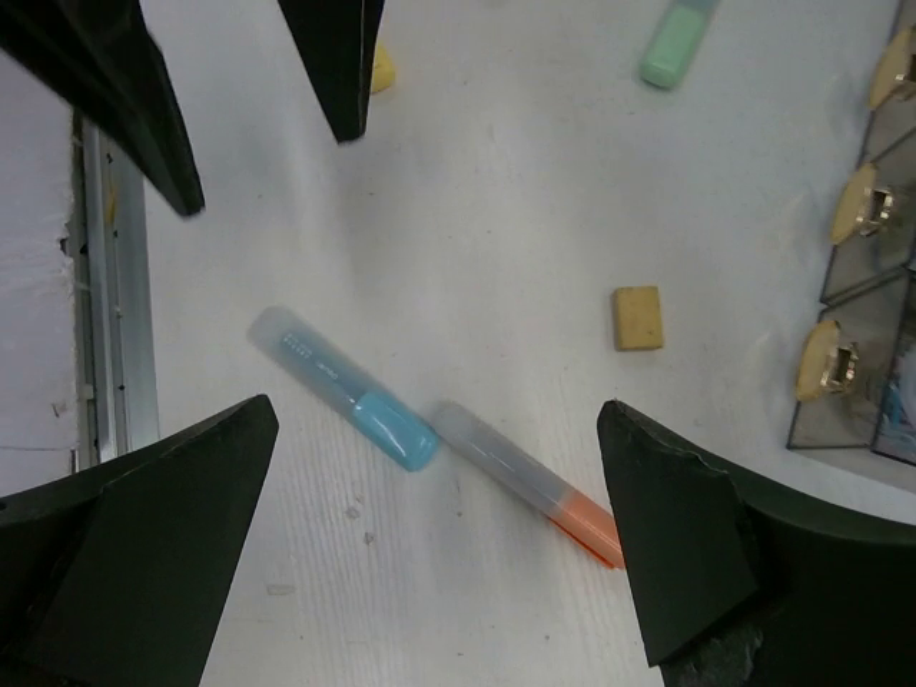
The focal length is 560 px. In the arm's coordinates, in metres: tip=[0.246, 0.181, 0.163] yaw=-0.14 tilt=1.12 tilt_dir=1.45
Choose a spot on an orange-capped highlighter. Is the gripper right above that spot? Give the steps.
Orange-capped highlighter: pixel (528, 480)
Going straight down, the gripper lands at: (452, 447)
Gap right in the image ~ 0.038 m
Gap up in the image ~ -0.016 m
Image right, in the arm's axes = (cos(yaw), sin(yaw)) = (cos(-0.14), sin(-0.14)) = (0.990, -0.140)
Image up, in the arm's axes = (-sin(yaw), cos(yaw)) = (0.140, 0.990)
Move = gap right * image right + gap up * image up = 0.038 * (0.990, -0.140) + (-0.016) * (0.140, 0.990) = (0.035, -0.021) m
New position = tip + move = (0.246, 0.181) + (0.035, -0.021) = (0.281, 0.160) m
Distance to move = sqrt(0.035**2 + (-0.021)**2) = 0.041 m
Lined up (within 0.02 m)? 0.041 >= 0.02, so no
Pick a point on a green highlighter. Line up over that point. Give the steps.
Green highlighter: pixel (676, 43)
Going straight down, the gripper lands at: (452, 447)
Gap right in the image ~ 0.125 m
Gap up in the image ~ 0.226 m
Image right, in the arm's axes = (cos(yaw), sin(yaw)) = (cos(-0.14), sin(-0.14)) = (0.990, -0.140)
Image up, in the arm's axes = (-sin(yaw), cos(yaw)) = (0.140, 0.990)
Move = gap right * image right + gap up * image up = 0.125 * (0.990, -0.140) + 0.226 * (0.140, 0.990) = (0.155, 0.206) m
New position = tip + move = (0.246, 0.181) + (0.155, 0.206) = (0.401, 0.387) m
Distance to move = sqrt(0.155**2 + 0.206**2) = 0.258 m
Lined up already (within 0.02 m)? 0.258 >= 0.02, so no
